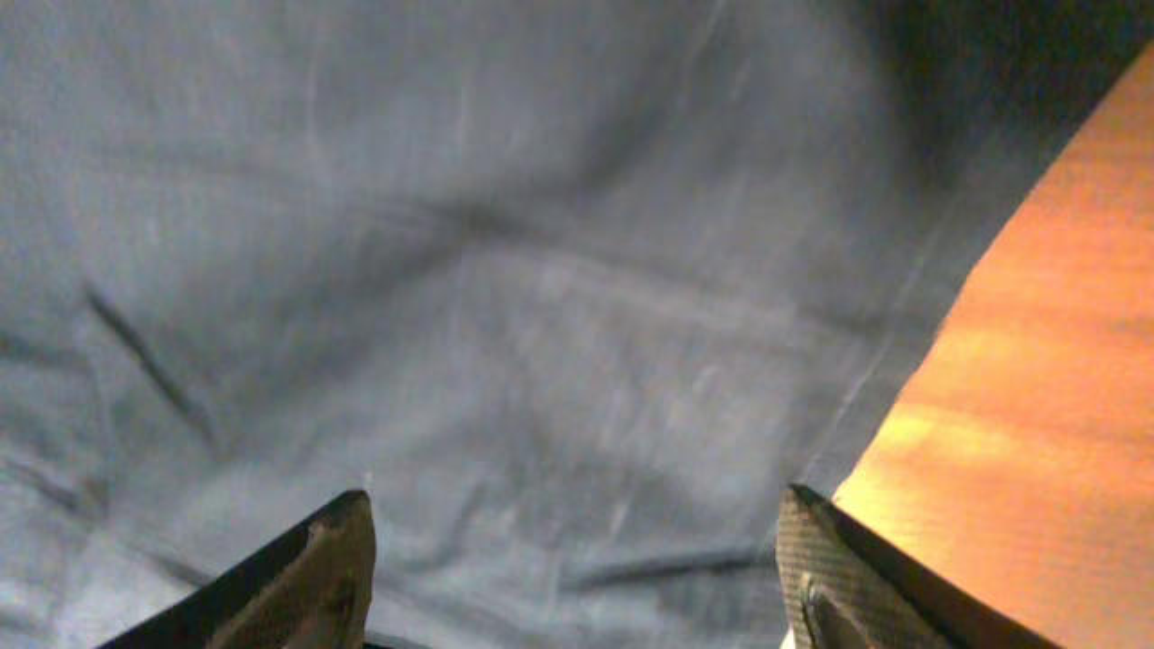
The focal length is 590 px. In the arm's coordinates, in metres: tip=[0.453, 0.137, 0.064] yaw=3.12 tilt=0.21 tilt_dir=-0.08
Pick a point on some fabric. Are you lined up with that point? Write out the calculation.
Fabric: at (502, 260)
Spot straight below the gripper: (629, 341)
Offset right in the image ≈ -0.035 m
Offset up in the image ≈ 0.021 m
Image right, in the arm's axes = (cos(yaw), sin(yaw)) = (cos(3.12), sin(3.12)) = (-1.000, 0.022)
Image up, in the arm's axes = (-sin(yaw), cos(yaw)) = (-0.022, -1.000)
Move = offset right × image right + offset up × image up = -0.035 × (-1.000, 0.022) + 0.021 × (-0.022, -1.000) = (0.035, -0.022) m
Goal = tip + move = (0.453, 0.137) + (0.035, -0.022) = (0.488, 0.115) m
Distance to move = √(0.035² + (-0.022)²) = 0.041 m
Lined up (within 0.02 m)? 0.041 ≥ 0.02, so no
